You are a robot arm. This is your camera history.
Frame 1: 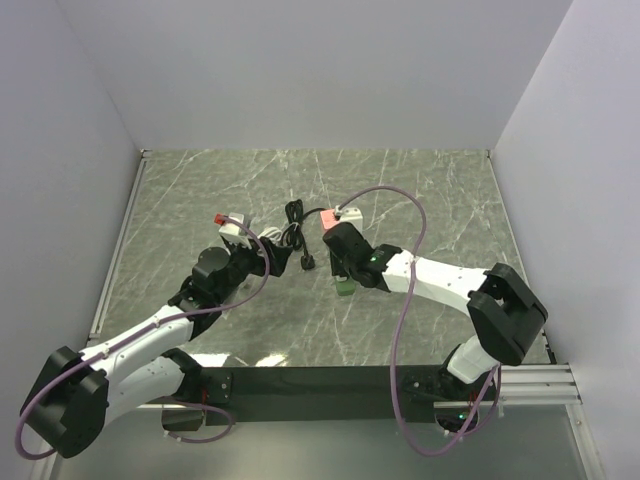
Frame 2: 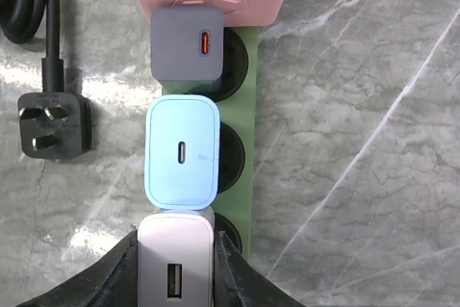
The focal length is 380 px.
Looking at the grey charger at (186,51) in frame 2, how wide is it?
About 2.8cm

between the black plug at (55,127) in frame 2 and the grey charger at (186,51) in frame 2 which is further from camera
The black plug

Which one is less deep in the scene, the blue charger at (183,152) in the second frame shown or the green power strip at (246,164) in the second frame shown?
The blue charger

